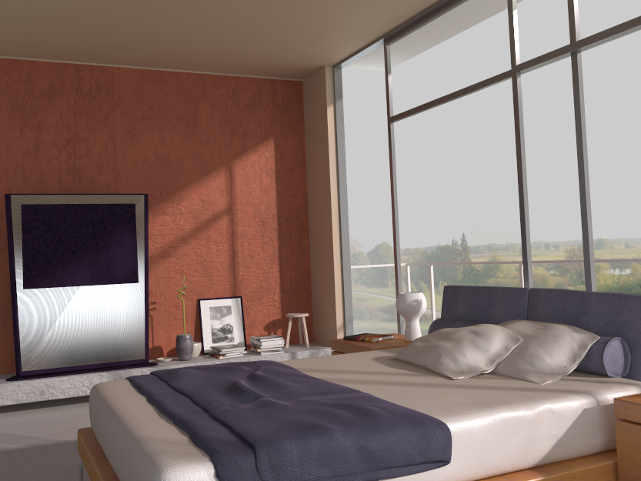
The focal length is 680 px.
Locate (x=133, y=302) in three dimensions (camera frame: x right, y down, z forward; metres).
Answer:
(-1.69, 0.56, 6.21)

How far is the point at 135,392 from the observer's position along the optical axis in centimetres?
337

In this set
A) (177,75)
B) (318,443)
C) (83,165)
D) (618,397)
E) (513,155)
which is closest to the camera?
(318,443)

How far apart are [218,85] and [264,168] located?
979mm

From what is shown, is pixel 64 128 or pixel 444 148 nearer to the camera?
pixel 64 128

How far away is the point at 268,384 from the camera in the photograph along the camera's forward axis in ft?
10.5

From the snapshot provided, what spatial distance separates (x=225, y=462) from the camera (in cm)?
219

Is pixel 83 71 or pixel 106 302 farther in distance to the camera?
pixel 83 71

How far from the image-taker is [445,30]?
19.8 feet

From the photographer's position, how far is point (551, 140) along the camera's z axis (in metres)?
22.5

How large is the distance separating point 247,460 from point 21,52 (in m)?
5.24

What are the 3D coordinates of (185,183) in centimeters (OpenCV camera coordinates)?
(-137, -58, 692)

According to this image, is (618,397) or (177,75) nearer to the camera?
(618,397)

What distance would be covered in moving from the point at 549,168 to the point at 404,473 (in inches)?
852

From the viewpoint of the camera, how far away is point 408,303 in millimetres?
4815

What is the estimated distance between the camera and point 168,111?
22.5ft

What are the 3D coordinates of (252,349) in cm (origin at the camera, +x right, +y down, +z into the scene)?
(-68, 109, 684)

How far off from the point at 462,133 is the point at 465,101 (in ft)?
3.66

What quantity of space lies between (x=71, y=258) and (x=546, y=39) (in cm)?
2043

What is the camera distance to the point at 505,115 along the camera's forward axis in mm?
22915

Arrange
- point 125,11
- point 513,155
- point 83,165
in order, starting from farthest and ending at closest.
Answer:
1. point 513,155
2. point 83,165
3. point 125,11

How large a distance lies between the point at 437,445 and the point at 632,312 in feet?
4.60

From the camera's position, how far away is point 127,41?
598 centimetres
